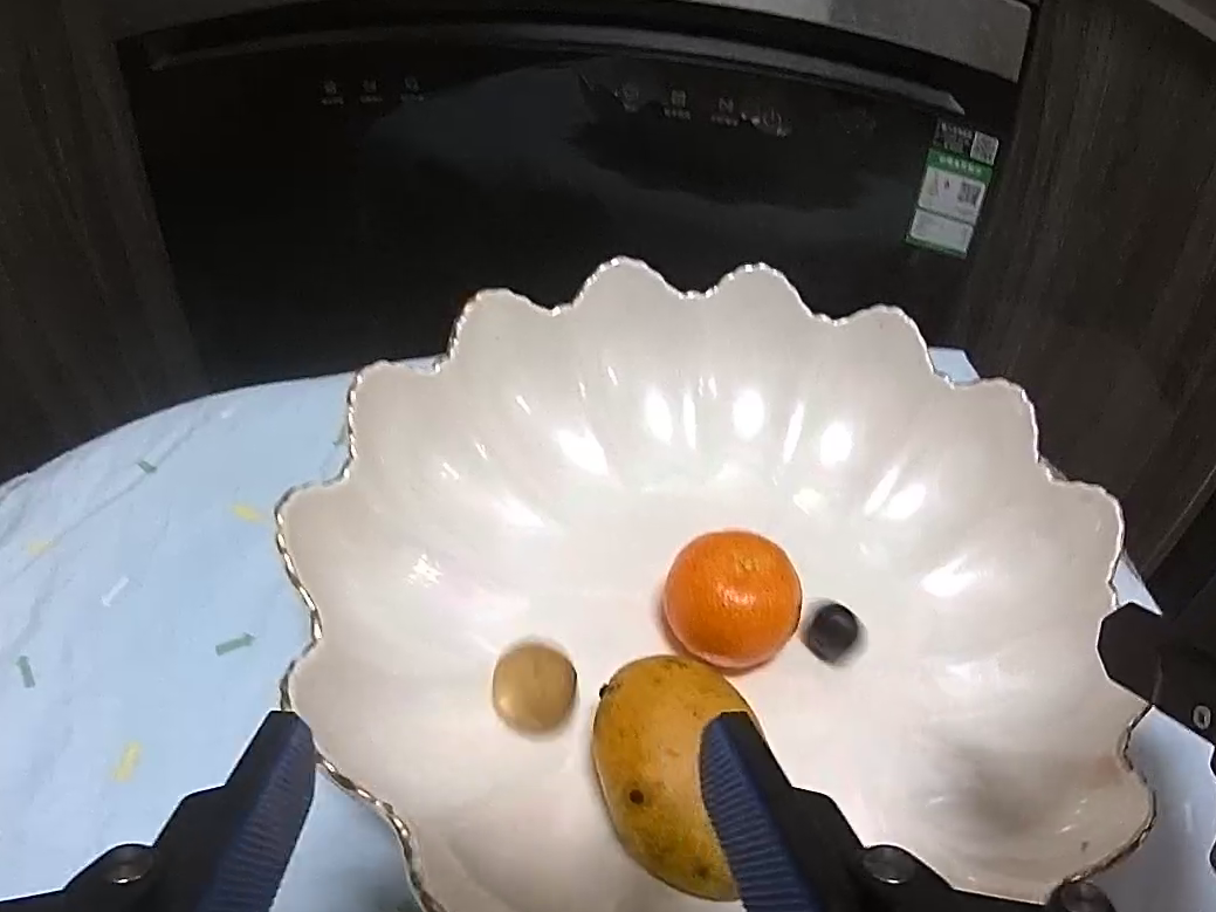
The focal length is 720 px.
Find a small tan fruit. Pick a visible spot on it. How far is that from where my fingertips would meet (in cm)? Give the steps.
Where the fingertips would meet: at (504, 727), depth ≈ 13.1 cm
Small tan fruit: at (535, 685), depth ≈ 21.2 cm
Forward = object depth − fingertip depth = 21.2 − 13.1 = 8.1 cm
Right of the fingertips ≈ 0.9 cm
Down from the fingertips ≈ 0.9 cm
Distance = √(forward² + right² + down²) = √(8.1² + 0.9² + 0.9²) = 8.2 cm
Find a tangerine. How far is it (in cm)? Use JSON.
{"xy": [732, 600], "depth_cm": 21.3}
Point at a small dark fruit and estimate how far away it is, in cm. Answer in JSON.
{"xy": [831, 626], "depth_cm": 23.2}
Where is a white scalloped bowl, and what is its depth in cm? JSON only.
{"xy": [702, 445], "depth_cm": 28.9}
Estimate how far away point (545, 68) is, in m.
0.352
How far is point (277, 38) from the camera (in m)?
0.360
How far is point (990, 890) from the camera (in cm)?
14.5
